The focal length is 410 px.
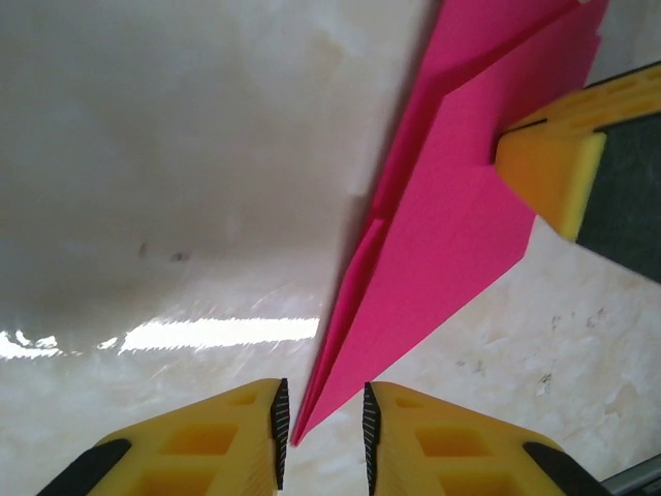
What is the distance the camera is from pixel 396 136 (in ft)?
0.44

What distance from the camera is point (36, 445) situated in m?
0.11

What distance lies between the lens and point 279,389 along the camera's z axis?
0.09m

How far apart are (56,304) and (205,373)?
4.7 centimetres

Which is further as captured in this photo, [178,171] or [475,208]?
[475,208]

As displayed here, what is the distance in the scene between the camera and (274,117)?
0.383ft

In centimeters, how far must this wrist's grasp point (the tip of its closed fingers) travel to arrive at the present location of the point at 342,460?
9.2

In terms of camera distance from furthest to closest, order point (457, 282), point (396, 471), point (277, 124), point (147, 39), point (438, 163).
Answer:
point (457, 282) → point (438, 163) → point (277, 124) → point (147, 39) → point (396, 471)

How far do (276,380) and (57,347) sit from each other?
63 millimetres

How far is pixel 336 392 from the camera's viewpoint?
153 mm

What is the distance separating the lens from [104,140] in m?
0.10

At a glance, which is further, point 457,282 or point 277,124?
point 457,282

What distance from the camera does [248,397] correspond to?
8.1cm

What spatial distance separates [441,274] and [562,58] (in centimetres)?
9.8

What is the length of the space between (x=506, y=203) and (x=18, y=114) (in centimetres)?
16.4

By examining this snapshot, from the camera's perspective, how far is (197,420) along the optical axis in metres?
0.07

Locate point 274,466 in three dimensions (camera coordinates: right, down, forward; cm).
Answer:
(-1.0, 4.5, 8.5)

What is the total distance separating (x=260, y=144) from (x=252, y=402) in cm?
7.2

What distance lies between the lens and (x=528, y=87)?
0.15 m

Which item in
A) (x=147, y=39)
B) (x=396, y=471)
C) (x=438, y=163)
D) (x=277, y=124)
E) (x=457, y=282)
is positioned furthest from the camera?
(x=457, y=282)

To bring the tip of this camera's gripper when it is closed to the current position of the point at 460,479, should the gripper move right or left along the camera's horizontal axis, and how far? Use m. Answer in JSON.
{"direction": "right", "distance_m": 0.019}

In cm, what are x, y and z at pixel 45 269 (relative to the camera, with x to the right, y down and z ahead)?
(-6.9, 0.4, 10.0)

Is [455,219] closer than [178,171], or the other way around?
[178,171]

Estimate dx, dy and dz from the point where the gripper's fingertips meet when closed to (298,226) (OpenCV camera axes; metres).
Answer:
(-0.009, -0.042, 0.036)

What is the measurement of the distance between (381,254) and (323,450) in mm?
84

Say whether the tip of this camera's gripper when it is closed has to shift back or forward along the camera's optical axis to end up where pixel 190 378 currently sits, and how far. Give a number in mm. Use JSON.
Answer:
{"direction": "forward", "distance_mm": 33}

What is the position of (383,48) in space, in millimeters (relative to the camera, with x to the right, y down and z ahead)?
(19, -64, 127)
